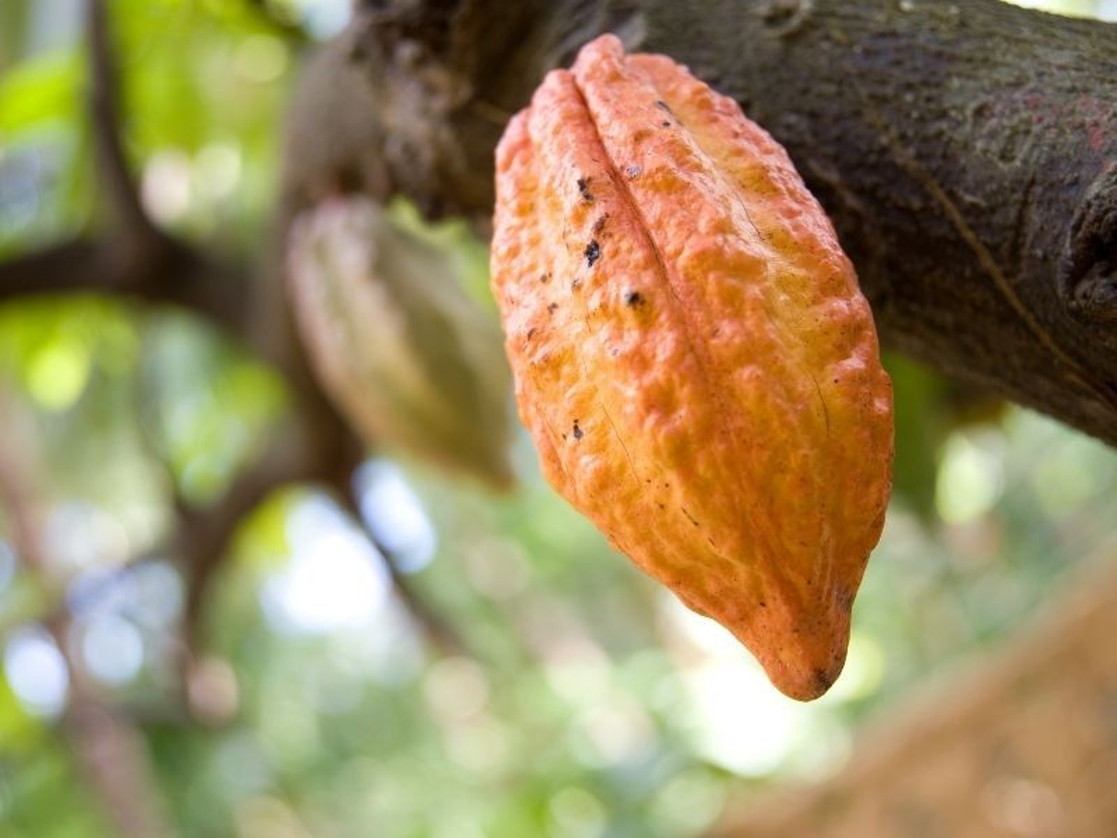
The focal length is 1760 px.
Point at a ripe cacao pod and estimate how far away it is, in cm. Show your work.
Position in the image: (693, 354)
Edges: (581, 52), (827, 683)
Apparent size = √((827 − 581)² + (683 − 52)²) = 677 px
Real size ≈ 17.0 cm
Depth = focal length × real size / apparent size = 1760 × 17.0 / 677 = 44.2 cm
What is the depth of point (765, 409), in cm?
42.5
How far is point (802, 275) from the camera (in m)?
0.445
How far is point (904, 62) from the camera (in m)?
0.522
